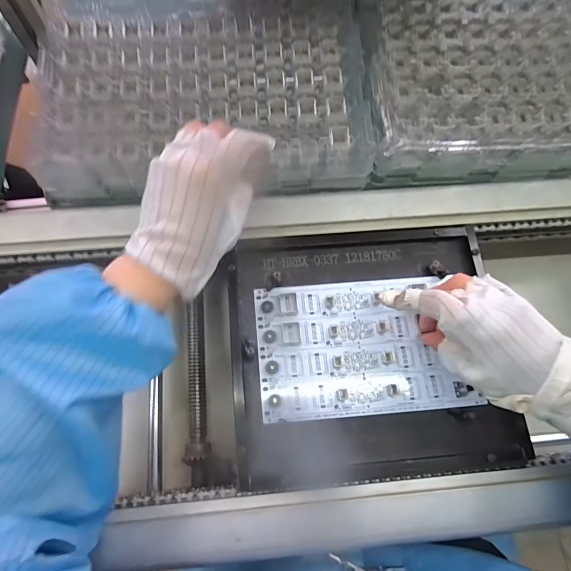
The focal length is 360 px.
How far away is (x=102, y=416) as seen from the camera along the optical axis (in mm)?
251

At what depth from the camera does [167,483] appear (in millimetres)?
380

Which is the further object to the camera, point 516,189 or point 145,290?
point 516,189

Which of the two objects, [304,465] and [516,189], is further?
[516,189]

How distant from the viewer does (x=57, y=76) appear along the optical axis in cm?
37.7

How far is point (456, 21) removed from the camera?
0.417m

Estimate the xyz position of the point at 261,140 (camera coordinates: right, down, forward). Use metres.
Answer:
(-0.019, -0.113, 0.292)

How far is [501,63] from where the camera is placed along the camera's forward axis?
0.404 m

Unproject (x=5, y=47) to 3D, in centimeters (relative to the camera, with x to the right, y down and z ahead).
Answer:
(-35.6, -29.9, 46.7)

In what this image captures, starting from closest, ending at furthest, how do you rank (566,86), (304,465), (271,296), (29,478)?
(29,478), (304,465), (271,296), (566,86)

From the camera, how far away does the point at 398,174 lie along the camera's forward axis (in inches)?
15.46

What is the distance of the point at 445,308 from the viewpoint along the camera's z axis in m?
0.279

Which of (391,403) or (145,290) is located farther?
(391,403)

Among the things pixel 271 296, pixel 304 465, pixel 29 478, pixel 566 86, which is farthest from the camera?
pixel 566 86

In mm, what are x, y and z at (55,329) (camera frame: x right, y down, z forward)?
(-141, 28, 212)

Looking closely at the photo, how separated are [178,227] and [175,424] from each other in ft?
0.881

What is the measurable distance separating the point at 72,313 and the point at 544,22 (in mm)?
554

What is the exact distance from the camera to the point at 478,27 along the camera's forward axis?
0.411m

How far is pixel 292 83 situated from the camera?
38.6cm

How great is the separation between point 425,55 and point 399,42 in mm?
31

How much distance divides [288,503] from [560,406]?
218 millimetres

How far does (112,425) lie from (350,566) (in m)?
0.233

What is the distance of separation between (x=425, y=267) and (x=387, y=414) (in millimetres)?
156
